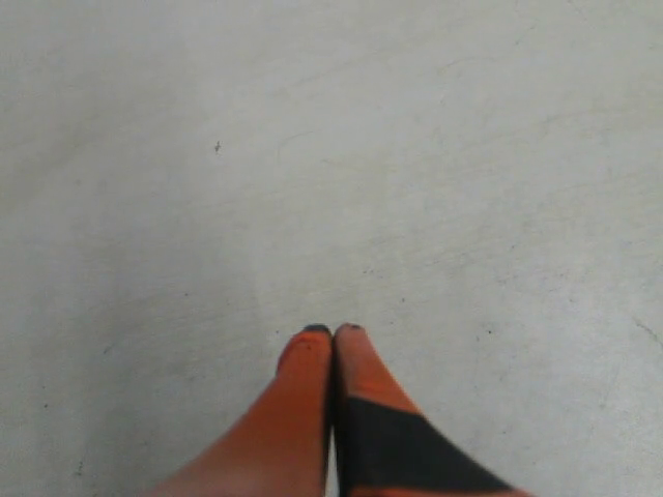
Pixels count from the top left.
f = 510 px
Input: Is point x=408, y=101 out past 10 cm from the camera? True or false?
Output: True
Input: the depth at point x=353, y=455 in centimetres? Round it. Digits only.
Output: 7
Input: In this photo, does point x=555, y=106 lie less than 61 cm from the point the shot was taken from? True or false?
Output: True
Input: Let me know how far beyond point x=506, y=333 point x=334, y=85 sits along the viewing direction. Report lengths in centimetres. Round it. Digits only.
Output: 5
Input: Report the point-to-point distance between point x=408, y=101 and point x=334, y=85. Report lengths in centimetres. Round it. Digits only.
Output: 5
Input: What's the z-distance of point x=309, y=229 from the camera in centimetres? Round it. Digits only.
Output: 29
Input: Point x=520, y=17 is how far from the camera in centimetres? Round it. Digits only.
Output: 31
